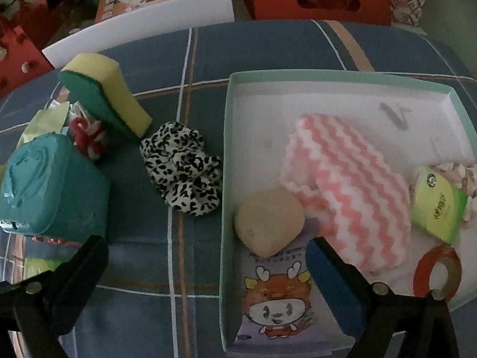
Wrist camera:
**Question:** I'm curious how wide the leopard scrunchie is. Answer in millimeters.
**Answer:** About 52 mm, judging by the image.

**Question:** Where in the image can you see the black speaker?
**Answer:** I can't answer that: there isn't a black speaker in the photo.

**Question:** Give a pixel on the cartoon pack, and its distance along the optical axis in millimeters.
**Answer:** 274,313, 114 mm

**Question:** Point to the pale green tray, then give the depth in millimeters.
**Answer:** 340,77, 202 mm

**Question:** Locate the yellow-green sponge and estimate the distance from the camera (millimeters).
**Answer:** 106,91, 175 mm

